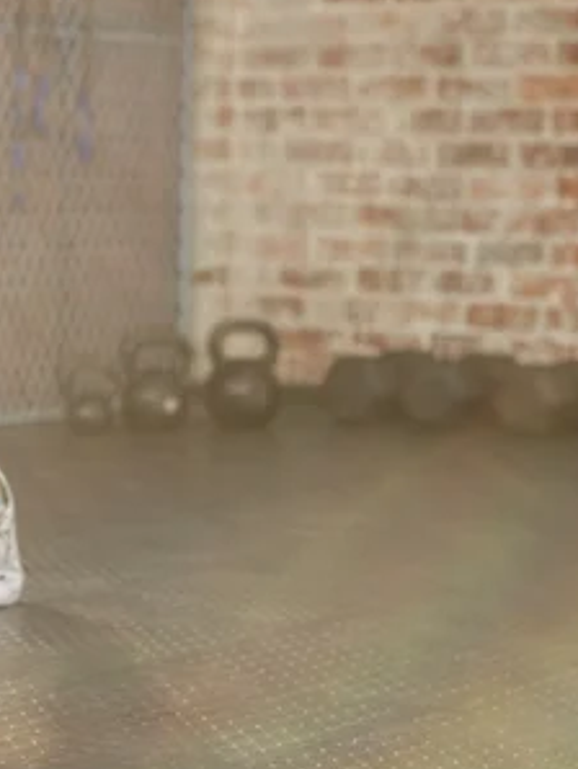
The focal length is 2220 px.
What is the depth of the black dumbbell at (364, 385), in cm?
597.7
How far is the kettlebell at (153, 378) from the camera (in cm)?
583.6
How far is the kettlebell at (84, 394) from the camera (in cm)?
575.4
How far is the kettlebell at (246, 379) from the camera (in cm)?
590.2
